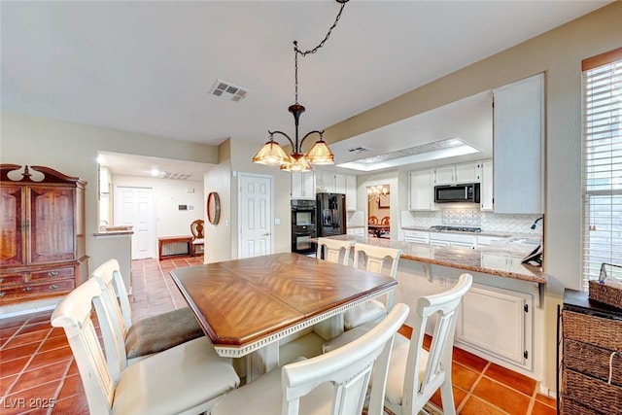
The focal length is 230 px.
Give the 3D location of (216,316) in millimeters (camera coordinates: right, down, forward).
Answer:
(-465, 535, 1151)

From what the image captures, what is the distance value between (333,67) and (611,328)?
2.37m

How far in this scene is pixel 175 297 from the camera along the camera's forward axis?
3496 millimetres

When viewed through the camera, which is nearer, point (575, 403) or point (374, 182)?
point (575, 403)

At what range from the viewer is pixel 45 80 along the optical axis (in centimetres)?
222

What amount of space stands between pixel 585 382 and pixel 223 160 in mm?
4719

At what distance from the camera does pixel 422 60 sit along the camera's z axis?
77.2 inches

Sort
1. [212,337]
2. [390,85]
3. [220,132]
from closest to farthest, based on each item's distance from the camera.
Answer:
[212,337], [390,85], [220,132]

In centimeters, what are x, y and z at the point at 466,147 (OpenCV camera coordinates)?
(256, -99, 385)

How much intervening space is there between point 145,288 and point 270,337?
4.01 metres

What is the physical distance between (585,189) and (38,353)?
4522mm

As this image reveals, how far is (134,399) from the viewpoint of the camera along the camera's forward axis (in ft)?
3.27

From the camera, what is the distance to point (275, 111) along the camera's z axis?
2959 mm

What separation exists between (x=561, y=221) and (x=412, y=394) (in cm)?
153

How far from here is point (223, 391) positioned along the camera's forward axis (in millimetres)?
1118

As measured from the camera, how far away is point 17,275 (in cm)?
264

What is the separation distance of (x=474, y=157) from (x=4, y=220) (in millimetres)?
6646

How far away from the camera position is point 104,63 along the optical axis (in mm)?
1968

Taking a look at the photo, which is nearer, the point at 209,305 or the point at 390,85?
the point at 209,305

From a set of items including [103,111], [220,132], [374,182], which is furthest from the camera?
[374,182]

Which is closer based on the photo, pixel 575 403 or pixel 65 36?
pixel 575 403

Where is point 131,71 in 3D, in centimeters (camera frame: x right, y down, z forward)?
(-159, -121, 208)

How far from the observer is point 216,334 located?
0.99m
